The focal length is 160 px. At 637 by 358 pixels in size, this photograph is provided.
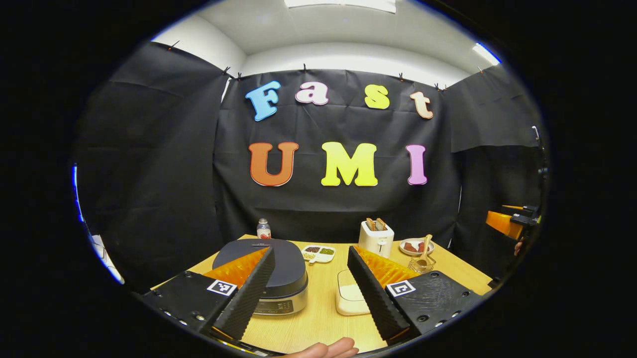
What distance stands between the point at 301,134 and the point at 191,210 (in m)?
0.860

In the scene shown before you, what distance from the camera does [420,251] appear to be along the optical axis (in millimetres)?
572

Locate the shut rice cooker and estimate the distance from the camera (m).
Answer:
(288,270), 0.274 m

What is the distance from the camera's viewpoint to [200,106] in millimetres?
691

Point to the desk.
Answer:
[318, 318]

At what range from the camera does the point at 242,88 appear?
3.026ft

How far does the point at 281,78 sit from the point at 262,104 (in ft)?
0.959

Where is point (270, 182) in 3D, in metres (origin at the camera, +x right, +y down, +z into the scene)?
(-0.283, 0.011, 0.917)

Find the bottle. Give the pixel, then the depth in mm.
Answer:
(263, 229), 631 mm

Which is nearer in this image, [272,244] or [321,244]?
[272,244]

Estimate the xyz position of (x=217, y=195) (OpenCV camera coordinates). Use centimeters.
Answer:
(-65.9, 11.2, 88.5)

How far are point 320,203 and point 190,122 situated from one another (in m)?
0.989

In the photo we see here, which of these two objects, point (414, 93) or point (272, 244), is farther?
point (414, 93)

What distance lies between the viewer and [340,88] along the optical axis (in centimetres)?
92.3

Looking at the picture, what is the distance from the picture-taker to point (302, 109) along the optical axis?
3.059 ft

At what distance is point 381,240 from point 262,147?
864mm

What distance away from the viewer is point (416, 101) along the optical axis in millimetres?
898

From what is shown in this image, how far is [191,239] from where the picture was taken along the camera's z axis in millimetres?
658

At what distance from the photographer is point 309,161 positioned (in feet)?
3.047

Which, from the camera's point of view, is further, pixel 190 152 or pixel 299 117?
pixel 299 117
